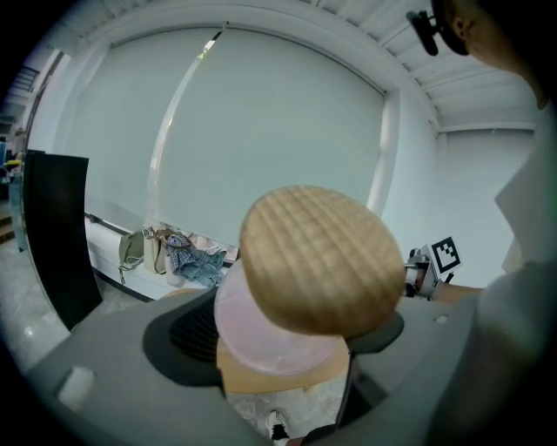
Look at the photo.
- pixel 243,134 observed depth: 0.791 m
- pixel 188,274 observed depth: 0.694 m
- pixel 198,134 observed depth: 0.739 m
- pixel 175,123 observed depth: 0.675 m
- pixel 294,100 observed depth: 0.775 m
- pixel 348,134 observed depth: 0.883 m
